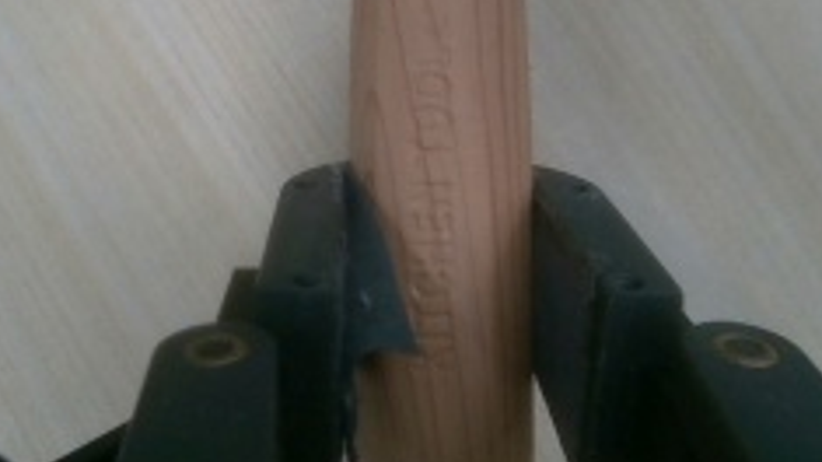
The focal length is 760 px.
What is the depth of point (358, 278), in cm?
9.0
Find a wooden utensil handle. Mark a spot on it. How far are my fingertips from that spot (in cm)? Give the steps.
Where the fingertips would meet: at (421, 232), depth: about 11.2 cm
Wooden utensil handle: at (445, 19), depth: about 9.0 cm
Forward = object depth - fingertip depth = 9.0 - 11.2 = -2.2 cm
Right of the fingertips: about 0.1 cm
Down from the fingertips: about -2.7 cm
Total distance = sqrt(forward^2 + right^2 + down^2) = sqrt((-2.2)^2 + 0.1^2 + (-2.7)^2) = 3.5 cm
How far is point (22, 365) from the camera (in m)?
0.132
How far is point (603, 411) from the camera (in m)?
0.076
